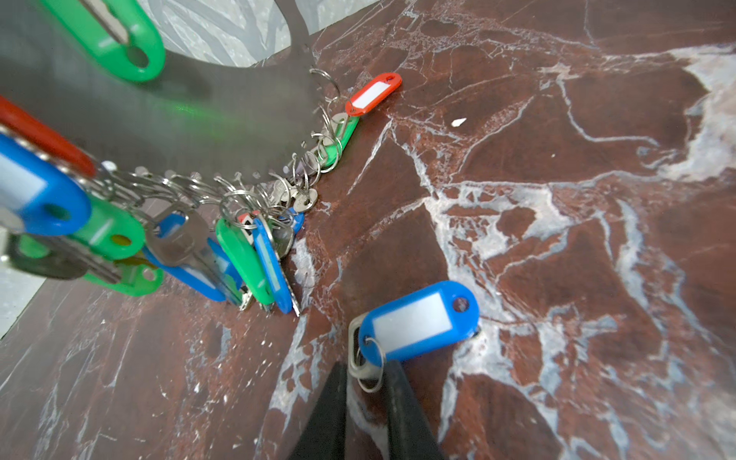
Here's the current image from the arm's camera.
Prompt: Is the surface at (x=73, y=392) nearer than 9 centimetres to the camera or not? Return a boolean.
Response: false

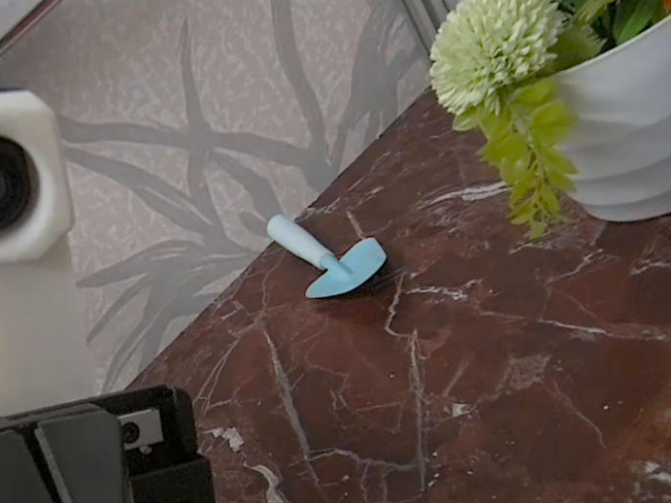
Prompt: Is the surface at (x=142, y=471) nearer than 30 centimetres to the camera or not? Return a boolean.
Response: true

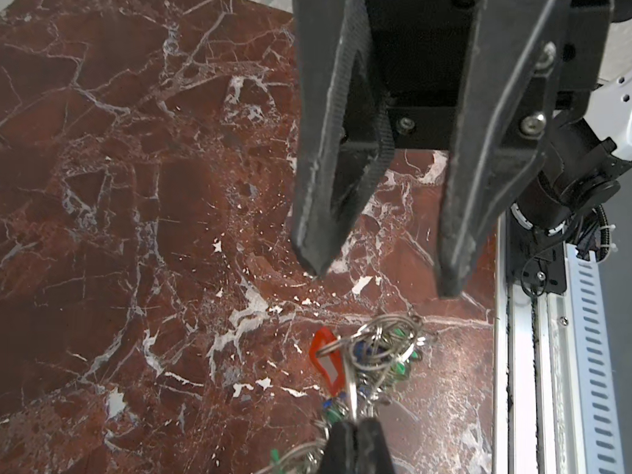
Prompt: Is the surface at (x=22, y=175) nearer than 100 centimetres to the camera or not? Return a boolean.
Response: true

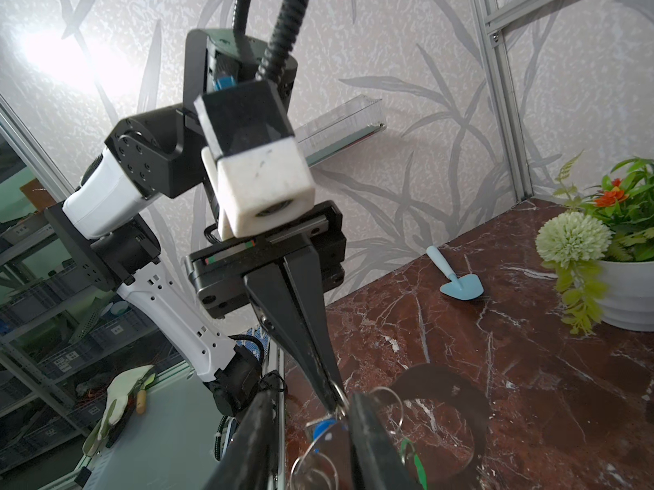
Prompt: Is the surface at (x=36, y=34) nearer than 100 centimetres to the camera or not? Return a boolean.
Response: true

